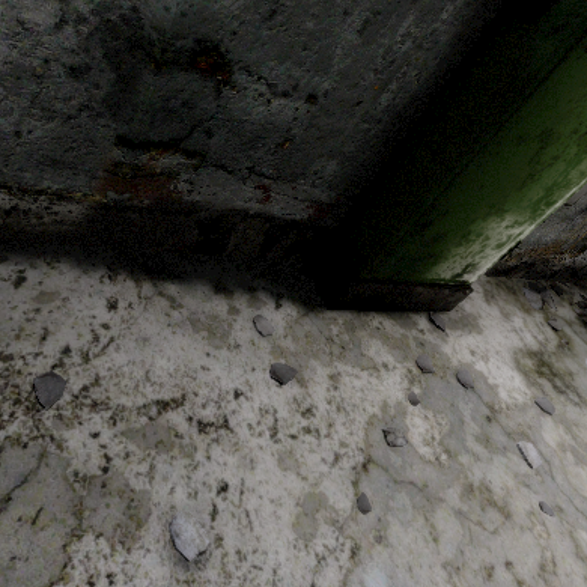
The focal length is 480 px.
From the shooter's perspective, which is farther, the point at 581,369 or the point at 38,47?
the point at 581,369

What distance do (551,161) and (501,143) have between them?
551 millimetres

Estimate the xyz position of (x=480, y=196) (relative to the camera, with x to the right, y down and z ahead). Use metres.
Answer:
(1.17, -0.62, 3.33)

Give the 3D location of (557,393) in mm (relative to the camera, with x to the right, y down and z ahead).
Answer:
(2261, 889, 4578)

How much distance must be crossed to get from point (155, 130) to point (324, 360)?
183 cm

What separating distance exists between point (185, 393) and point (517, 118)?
2357 millimetres

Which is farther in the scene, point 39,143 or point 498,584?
point 498,584

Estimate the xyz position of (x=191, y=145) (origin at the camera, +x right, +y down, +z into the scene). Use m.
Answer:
(-0.59, -0.83, 2.67)

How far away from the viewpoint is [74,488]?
1.99m

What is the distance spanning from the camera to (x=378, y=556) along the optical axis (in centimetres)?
257

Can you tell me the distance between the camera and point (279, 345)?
322cm

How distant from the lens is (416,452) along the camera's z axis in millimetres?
3213

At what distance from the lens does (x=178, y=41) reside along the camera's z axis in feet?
7.24

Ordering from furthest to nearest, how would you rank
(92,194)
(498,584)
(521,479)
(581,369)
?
1. (581,369)
2. (521,479)
3. (498,584)
4. (92,194)

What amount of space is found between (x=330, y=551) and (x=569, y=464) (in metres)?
2.42

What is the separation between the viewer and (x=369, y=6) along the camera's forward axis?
97.8 inches

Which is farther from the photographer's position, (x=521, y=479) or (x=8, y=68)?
(x=521, y=479)

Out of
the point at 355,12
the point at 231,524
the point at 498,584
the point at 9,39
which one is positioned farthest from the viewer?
the point at 498,584

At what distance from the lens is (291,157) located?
305 cm

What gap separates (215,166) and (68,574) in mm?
2203

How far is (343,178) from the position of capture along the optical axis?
3.39m

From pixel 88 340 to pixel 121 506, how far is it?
0.90m

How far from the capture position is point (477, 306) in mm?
4942
